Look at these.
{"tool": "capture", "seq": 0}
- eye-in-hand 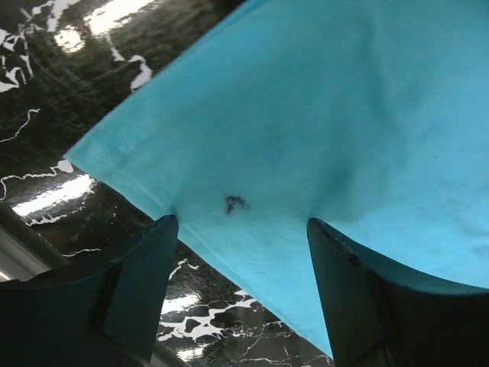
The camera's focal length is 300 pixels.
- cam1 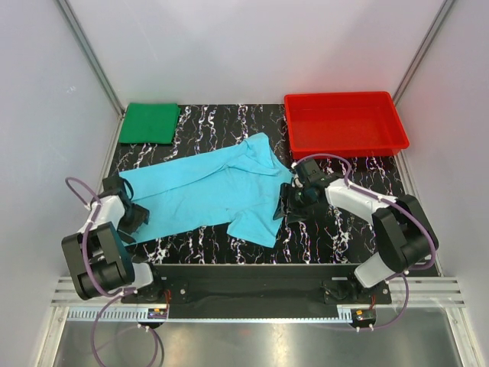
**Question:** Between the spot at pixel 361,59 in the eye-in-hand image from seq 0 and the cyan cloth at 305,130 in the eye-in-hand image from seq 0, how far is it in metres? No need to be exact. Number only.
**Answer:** 0.03

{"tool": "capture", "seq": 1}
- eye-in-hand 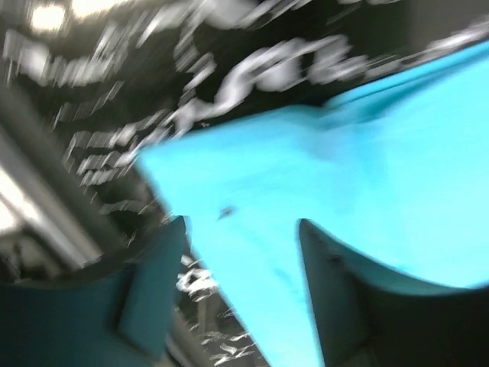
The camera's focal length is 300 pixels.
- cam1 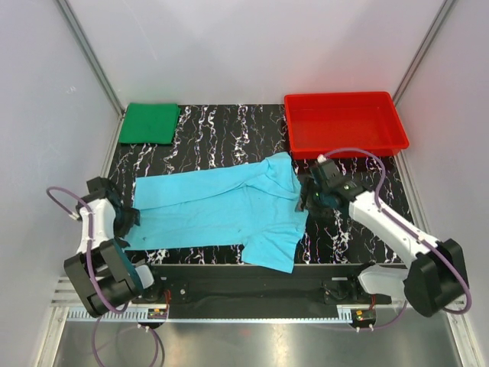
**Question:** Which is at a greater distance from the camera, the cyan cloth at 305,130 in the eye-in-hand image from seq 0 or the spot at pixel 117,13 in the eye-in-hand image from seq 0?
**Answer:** cyan cloth at 305,130 in the eye-in-hand image from seq 0

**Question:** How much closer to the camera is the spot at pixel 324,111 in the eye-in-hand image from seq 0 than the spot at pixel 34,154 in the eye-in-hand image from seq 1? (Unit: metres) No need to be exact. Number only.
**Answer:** 0.06

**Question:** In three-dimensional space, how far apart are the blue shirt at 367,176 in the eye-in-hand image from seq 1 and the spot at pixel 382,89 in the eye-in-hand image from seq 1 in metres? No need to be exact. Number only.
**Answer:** 0.06

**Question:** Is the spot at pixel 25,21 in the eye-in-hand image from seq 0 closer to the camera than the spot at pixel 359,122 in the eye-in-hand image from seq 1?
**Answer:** Yes

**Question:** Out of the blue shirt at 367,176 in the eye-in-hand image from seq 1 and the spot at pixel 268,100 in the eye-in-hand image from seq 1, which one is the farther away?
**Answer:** blue shirt at 367,176 in the eye-in-hand image from seq 1

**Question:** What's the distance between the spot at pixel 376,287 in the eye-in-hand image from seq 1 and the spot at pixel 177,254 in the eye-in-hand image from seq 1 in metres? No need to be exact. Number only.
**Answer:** 0.08

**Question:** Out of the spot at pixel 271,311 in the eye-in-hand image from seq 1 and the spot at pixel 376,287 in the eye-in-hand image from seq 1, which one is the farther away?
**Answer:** spot at pixel 271,311 in the eye-in-hand image from seq 1

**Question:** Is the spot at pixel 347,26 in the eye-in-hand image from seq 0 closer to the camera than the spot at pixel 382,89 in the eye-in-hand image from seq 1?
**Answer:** Yes

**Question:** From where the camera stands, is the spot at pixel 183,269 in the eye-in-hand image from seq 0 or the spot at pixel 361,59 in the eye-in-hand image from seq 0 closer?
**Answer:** spot at pixel 361,59 in the eye-in-hand image from seq 0

